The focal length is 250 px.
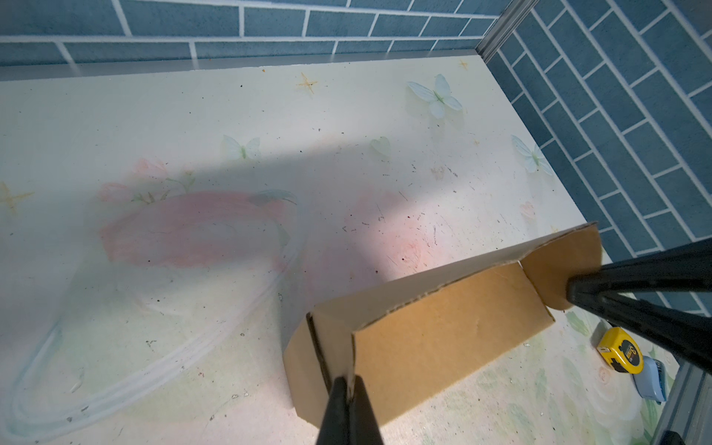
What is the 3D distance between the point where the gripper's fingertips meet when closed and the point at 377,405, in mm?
79

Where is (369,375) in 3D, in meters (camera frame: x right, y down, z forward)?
(0.014, 0.078, 0.158)

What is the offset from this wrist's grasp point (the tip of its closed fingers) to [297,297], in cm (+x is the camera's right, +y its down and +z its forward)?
(-5.1, 0.4, 17.4)

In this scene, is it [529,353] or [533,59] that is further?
[533,59]

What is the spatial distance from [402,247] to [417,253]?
0.02 m

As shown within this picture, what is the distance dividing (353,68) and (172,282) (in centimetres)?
39.1

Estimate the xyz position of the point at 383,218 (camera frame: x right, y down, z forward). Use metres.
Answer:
(0.050, -0.030, 0.338)

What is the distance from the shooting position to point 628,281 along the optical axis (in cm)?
12.6

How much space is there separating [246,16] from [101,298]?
0.34m

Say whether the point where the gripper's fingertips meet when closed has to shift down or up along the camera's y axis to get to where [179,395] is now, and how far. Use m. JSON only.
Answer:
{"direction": "down", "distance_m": 0.068}

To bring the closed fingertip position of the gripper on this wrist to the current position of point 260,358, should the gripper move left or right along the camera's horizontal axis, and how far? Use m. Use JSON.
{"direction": "left", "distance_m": 0.081}

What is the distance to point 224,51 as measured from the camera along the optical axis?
0.35 m

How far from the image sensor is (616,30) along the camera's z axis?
0.45 meters

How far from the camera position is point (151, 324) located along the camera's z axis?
218 millimetres

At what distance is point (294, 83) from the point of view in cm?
35.7

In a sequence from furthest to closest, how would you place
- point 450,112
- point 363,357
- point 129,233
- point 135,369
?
point 450,112 → point 129,233 → point 135,369 → point 363,357

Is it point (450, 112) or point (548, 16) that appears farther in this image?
point (548, 16)

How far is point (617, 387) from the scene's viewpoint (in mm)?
397

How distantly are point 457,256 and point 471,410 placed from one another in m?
0.18

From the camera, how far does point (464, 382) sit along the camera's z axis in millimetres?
304

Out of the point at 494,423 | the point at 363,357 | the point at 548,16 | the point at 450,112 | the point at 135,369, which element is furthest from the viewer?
the point at 548,16

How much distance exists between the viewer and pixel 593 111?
1.666ft

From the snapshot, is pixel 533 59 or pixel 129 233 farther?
pixel 533 59

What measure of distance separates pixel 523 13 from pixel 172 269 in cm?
79.1

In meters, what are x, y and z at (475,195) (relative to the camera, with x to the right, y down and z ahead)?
(0.216, -0.073, 0.418)

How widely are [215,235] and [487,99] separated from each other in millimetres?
581

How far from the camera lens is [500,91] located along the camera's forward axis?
555mm
